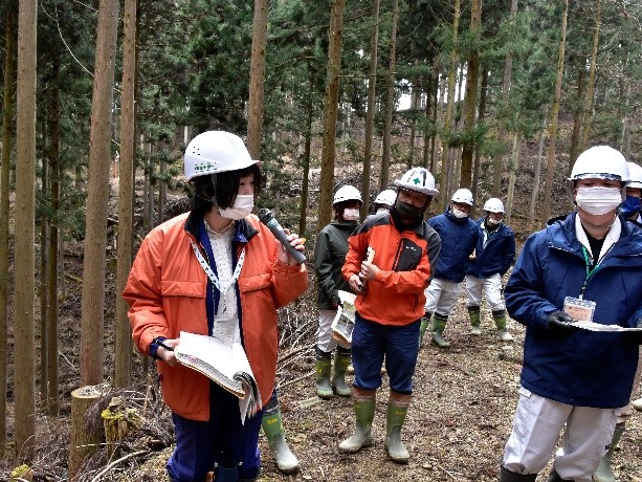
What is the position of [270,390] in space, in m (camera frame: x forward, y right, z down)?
(3.12, -0.28, 0.83)

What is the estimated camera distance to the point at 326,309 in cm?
611

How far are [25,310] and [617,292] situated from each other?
9421mm

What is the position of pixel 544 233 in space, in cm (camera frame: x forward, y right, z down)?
(332, 130, -5)

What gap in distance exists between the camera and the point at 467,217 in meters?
8.06

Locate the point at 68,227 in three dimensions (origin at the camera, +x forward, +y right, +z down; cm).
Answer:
(1442, -649, -34)

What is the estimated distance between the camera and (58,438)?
22.7 ft

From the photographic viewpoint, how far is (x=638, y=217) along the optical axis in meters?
4.56

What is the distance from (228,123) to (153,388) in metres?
11.7

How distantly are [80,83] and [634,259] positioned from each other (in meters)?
13.2

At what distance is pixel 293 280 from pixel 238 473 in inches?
44.3

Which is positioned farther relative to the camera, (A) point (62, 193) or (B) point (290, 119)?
(B) point (290, 119)

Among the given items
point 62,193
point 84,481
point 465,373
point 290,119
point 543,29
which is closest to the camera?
point 84,481

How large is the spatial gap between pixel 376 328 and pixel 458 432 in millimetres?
1759

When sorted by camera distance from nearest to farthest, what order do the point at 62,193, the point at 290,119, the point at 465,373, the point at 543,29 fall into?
the point at 465,373
the point at 62,193
the point at 290,119
the point at 543,29

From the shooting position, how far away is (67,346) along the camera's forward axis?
65.4 feet

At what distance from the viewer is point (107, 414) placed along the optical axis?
4.95 metres

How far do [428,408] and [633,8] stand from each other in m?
8.91

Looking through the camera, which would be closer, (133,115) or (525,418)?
(525,418)

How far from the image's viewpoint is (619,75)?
1163 cm

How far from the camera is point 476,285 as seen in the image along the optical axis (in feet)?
29.7

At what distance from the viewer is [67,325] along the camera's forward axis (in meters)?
20.7
